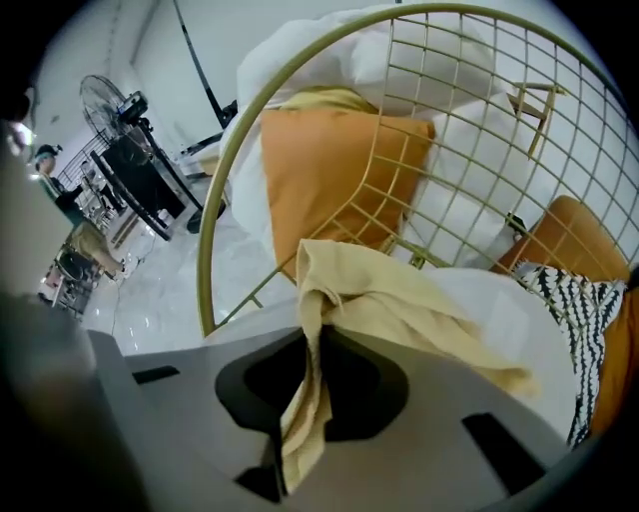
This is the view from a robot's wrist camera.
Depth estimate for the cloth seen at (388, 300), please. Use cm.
12.4 cm.
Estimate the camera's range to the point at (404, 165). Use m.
0.157 m.
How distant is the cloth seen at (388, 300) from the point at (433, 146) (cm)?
37.5 cm.
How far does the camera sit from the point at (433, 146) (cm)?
25.3 cm.
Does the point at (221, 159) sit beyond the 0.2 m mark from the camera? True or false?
False.
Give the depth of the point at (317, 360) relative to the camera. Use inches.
3.9 in.
